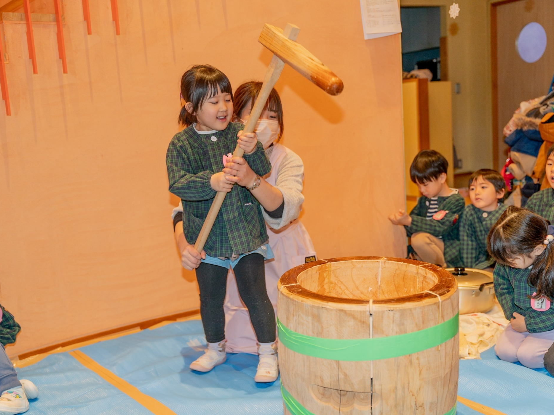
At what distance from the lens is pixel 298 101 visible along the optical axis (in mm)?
2584

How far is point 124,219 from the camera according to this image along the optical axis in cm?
224

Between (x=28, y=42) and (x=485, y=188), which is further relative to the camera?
(x=485, y=188)

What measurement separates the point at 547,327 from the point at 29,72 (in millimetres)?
2055

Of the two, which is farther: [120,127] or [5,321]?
[120,127]

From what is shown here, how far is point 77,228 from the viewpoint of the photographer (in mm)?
2141

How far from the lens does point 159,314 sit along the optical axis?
7.78ft

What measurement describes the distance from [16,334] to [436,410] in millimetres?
1500

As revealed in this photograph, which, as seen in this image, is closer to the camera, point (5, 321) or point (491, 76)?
point (5, 321)

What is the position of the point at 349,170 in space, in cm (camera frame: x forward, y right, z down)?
(279, 38, -19)

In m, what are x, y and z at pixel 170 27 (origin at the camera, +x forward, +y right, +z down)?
(2.25, -0.45, -0.76)

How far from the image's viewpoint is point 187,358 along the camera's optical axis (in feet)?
6.44

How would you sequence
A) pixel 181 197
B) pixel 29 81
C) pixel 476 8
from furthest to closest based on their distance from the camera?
pixel 476 8, pixel 29 81, pixel 181 197

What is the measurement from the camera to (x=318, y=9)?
103 inches

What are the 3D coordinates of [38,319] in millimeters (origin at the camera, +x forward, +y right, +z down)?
(2104, -952, 447)

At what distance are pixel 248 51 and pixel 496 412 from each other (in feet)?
5.79

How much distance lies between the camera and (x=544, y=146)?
9.72 ft

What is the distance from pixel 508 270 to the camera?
73.8 inches

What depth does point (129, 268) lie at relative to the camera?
2269mm

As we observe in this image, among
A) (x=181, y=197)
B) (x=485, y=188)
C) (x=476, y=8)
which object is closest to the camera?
(x=181, y=197)

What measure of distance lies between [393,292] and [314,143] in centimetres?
143

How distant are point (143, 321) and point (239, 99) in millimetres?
1076

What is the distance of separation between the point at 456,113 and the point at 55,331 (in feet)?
16.4
